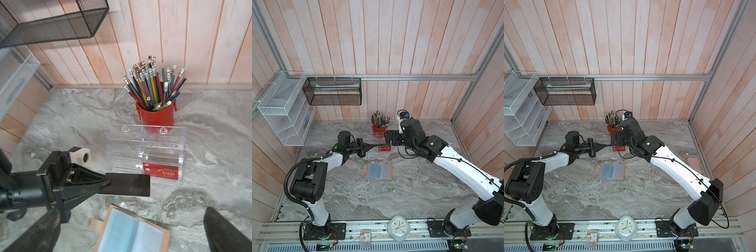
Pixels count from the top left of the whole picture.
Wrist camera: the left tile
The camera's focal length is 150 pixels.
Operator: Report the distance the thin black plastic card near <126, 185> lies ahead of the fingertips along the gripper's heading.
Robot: 129 mm
